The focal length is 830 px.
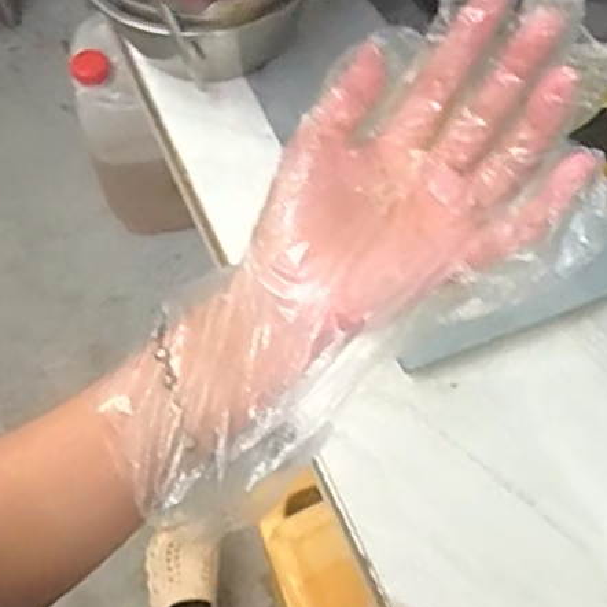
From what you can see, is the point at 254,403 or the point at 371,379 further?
the point at 371,379

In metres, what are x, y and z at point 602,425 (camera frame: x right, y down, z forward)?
(0.228, 0.093, 0.648)

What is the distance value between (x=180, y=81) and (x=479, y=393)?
410mm

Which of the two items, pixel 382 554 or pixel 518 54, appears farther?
pixel 382 554

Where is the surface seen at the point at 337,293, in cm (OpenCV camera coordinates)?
(1.3, -0.4, 31.8)

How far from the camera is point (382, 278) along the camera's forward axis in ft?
1.032

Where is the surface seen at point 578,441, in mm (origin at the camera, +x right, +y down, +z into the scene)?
(210, 105, 646)

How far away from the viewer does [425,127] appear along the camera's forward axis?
1.141 feet

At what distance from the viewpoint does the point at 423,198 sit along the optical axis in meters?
0.334

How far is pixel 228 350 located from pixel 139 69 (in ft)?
1.921

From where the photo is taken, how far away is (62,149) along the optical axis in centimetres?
168.8

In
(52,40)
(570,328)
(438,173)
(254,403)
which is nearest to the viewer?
(254,403)

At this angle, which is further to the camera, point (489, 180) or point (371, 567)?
point (371, 567)

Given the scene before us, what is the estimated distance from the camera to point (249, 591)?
1281 millimetres

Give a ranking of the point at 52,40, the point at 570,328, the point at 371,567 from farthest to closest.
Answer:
the point at 52,40 > the point at 570,328 > the point at 371,567

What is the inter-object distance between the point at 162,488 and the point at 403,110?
7.12 inches

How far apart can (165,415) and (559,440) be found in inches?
16.61

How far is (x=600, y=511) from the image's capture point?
621 mm

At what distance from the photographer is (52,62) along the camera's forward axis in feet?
5.787

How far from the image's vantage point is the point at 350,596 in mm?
881

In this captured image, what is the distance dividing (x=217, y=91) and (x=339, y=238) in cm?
52.5

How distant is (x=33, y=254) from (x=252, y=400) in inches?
54.75

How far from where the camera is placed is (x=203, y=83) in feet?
2.645
